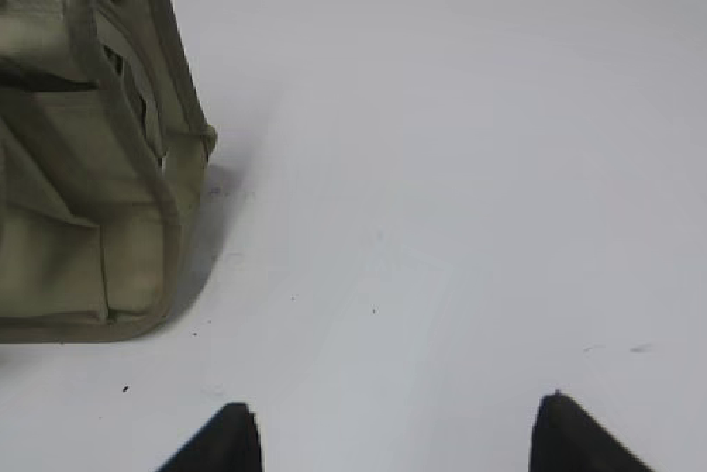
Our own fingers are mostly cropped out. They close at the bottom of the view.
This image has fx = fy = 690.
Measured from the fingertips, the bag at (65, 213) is 27.9 centimeters away.
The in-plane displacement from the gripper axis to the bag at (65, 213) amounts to 15.7 centimeters left and 2.2 centimeters down.
